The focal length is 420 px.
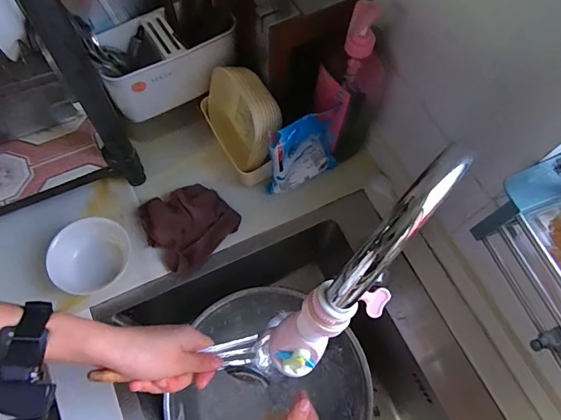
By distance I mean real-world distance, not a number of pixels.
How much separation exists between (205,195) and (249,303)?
0.196 meters

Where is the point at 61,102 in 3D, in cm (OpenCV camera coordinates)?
(-32.8, -16.2, 62.8)

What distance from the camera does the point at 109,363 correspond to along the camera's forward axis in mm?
375

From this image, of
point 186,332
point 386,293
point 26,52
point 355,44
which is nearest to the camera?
point 386,293

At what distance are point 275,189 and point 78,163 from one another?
0.938ft

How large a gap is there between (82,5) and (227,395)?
58.9 cm

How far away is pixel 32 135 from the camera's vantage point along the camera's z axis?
603 mm

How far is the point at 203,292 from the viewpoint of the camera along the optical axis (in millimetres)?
658

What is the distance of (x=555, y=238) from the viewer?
0.430 meters

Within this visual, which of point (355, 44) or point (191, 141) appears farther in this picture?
point (191, 141)

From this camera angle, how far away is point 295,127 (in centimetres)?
55.8

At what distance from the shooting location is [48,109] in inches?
24.70

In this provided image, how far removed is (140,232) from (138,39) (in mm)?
282

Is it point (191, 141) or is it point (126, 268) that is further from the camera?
point (191, 141)

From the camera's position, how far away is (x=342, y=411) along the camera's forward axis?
0.642 m

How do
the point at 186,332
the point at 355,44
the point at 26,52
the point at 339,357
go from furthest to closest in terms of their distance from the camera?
the point at 339,357 → the point at 26,52 → the point at 355,44 → the point at 186,332

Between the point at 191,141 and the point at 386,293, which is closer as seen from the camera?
the point at 386,293

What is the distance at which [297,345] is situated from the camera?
354 mm

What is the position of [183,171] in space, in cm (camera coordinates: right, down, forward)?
(-15.8, -6.2, 68.0)

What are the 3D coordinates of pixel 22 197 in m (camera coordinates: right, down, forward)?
(-0.348, -0.018, 0.566)

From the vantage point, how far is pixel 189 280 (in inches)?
24.32

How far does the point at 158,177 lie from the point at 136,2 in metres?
0.259

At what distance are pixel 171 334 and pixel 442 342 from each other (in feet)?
1.966
